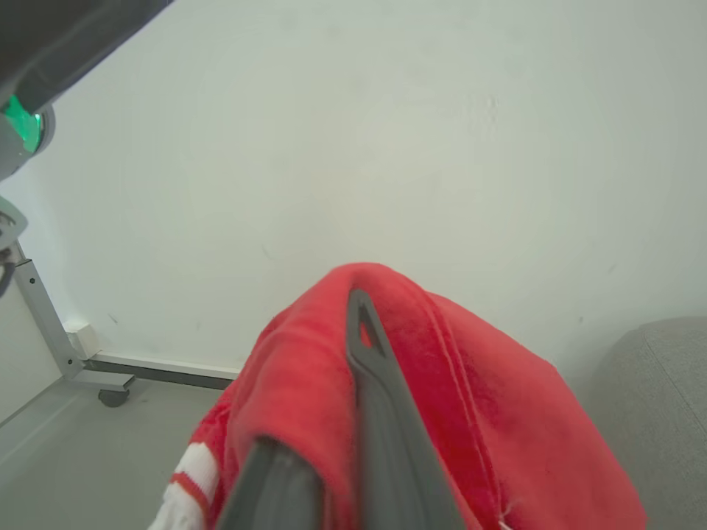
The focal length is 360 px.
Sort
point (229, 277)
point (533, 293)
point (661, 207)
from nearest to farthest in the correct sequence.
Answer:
point (661, 207) → point (533, 293) → point (229, 277)

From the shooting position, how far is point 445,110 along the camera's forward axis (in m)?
0.515

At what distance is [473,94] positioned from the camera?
1.636 ft

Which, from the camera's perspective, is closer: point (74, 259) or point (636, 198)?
point (636, 198)

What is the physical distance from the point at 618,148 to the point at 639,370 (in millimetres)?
286

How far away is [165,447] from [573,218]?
0.862m

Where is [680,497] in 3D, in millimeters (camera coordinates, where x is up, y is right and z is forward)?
(-191, 271, 265)

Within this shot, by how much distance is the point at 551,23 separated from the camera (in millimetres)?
447

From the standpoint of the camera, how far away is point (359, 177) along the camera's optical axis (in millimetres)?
583

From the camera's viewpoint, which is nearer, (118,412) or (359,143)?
(359,143)

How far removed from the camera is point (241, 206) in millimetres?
663

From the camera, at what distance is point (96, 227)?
0.780 m

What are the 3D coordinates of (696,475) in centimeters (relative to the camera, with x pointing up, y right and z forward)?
(-17.2, 28.1, 26.4)

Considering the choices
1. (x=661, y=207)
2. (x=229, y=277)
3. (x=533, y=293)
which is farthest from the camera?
(x=229, y=277)

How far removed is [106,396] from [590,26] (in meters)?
1.115

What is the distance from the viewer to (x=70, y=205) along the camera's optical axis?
2.557 ft

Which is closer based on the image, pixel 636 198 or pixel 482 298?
pixel 636 198

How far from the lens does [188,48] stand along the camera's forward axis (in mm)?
590

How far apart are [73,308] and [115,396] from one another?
0.843ft

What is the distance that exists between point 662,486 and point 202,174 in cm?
75.1

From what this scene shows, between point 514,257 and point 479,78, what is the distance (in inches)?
10.15

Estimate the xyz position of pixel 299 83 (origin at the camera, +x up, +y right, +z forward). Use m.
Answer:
(0.272, -0.081, 0.560)

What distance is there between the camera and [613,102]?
0.454 metres
